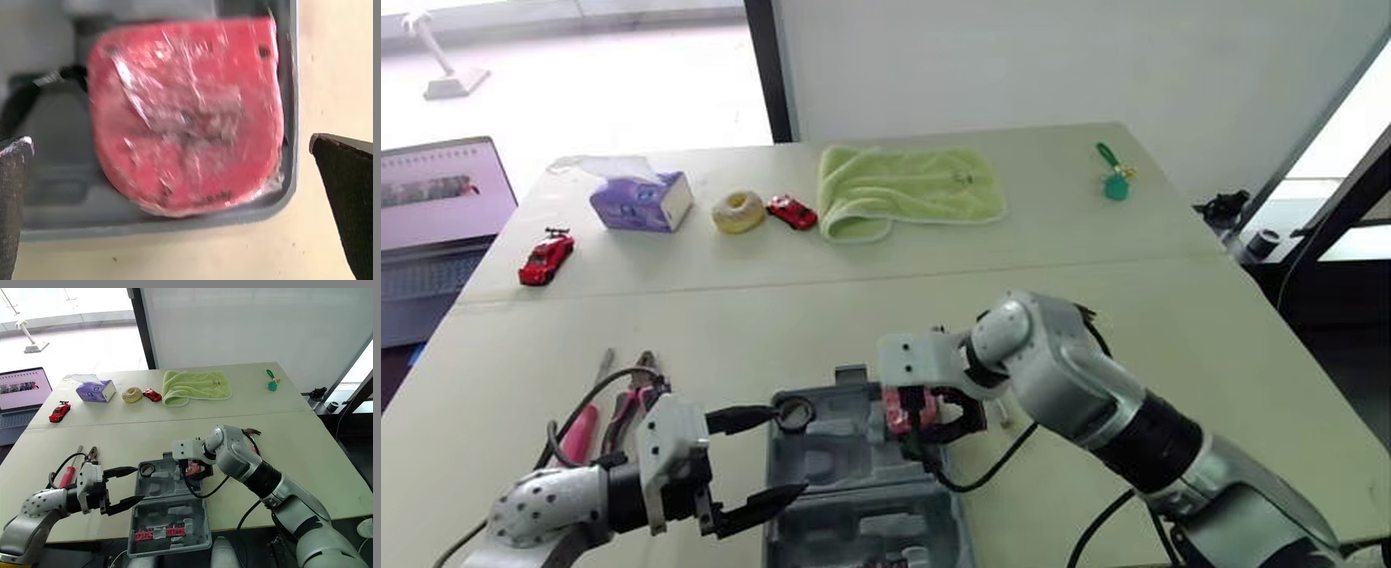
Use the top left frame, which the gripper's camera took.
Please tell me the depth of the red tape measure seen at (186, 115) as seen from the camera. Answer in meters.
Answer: 0.122 meters
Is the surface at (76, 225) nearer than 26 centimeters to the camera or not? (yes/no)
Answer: yes
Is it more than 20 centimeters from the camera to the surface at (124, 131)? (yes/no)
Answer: no
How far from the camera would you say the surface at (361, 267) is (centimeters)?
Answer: 8.9 centimeters
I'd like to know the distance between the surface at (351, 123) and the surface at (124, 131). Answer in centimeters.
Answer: 9.3 centimeters
